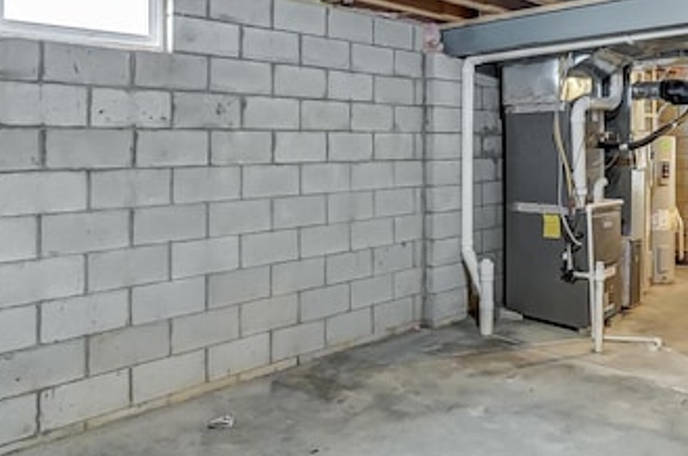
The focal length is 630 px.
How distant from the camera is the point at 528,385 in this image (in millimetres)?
3300

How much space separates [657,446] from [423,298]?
1.98 m

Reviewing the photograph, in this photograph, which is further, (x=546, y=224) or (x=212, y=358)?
(x=546, y=224)

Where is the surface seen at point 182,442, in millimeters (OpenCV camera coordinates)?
(-653, 877, 2906)

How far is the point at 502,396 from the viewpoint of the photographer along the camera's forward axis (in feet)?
10.4

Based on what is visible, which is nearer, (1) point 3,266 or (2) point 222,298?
(1) point 3,266

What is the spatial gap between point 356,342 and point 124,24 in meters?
2.24

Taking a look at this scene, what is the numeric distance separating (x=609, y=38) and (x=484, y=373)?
1.94m

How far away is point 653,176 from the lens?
5.51 m

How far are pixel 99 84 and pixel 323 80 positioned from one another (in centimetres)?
123

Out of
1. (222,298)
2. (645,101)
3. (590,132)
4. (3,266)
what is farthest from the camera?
(645,101)

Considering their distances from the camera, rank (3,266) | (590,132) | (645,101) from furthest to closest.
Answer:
(645,101), (590,132), (3,266)

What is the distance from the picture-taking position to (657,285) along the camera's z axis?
550cm

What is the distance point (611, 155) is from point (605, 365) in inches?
67.0

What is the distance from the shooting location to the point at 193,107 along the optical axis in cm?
320

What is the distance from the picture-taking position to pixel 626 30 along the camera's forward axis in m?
3.05

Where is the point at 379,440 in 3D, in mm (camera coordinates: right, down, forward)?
(167, 876, 2805)

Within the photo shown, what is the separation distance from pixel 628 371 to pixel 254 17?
2795mm

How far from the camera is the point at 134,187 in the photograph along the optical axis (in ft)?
10.1

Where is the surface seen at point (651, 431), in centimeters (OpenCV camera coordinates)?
(134, 87, 273)

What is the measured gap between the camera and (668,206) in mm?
5787

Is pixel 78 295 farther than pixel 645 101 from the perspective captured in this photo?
No

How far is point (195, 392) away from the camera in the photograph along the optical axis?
11.2 ft
